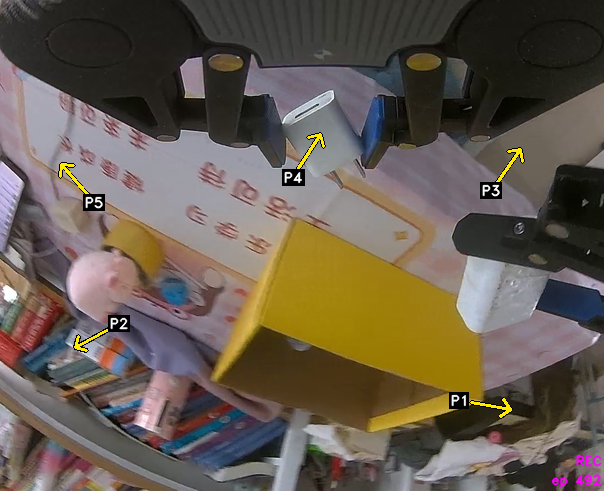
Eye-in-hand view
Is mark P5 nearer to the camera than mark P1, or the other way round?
mark P5
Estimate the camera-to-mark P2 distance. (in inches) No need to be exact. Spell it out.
twenty-three inches
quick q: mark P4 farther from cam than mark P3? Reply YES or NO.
NO
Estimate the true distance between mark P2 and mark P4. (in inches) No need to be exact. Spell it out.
twenty-nine inches
